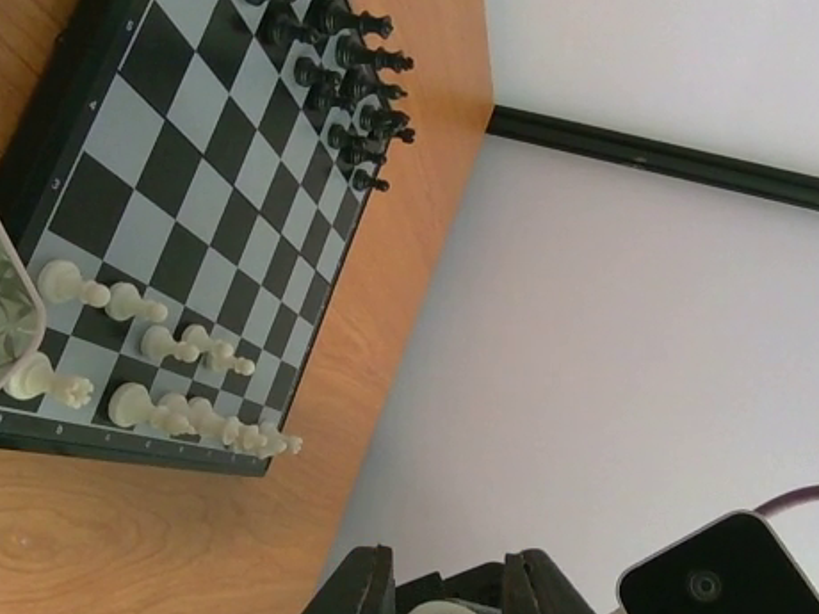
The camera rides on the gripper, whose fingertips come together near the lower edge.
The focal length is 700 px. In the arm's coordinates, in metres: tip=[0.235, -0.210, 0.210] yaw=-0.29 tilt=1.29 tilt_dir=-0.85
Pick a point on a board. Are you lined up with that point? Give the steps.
Board: pixel (170, 164)
Where the gripper would land if lowered straight down: (449, 591)
Offset right in the picture ≈ 0.152 m, after correcting for the viewing angle (in raw pixels, the point is left of the landing spot)
Offset up in the picture ≈ -0.102 m, after correcting for the viewing angle (in raw pixels, the point is above the landing spot)
Picture right, in the arm's axes = (cos(yaw), sin(yaw)) = (cos(-0.29), sin(-0.29)) = (0.958, -0.286)
Picture up, in the arm's axes = (-sin(yaw), cos(yaw)) = (0.286, 0.958)
Move = offset right × picture right + offset up × picture up = 0.152 × (0.958, -0.286) + (-0.102) × (0.286, 0.958) = (0.116, -0.141) m
Goal = tip + move = (0.235, -0.210) + (0.116, -0.141) = (0.351, -0.351) m
Length of the move = √(0.116² + (-0.141)²) = 0.183 m
Lined up (within 0.02 m)? 0.183 ≥ 0.02, so no
